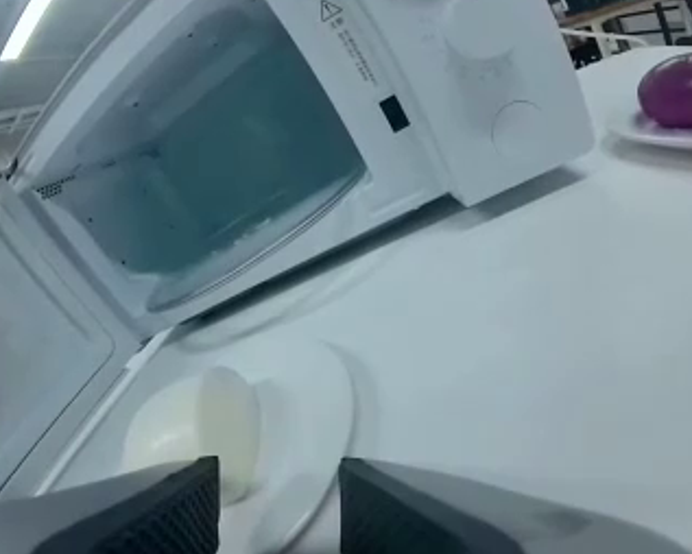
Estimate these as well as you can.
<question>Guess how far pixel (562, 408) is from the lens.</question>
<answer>approximately 0.102 metres</answer>
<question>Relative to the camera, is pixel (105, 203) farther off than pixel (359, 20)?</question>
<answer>yes</answer>
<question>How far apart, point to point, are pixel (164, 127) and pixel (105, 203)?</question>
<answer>approximately 0.155 metres</answer>
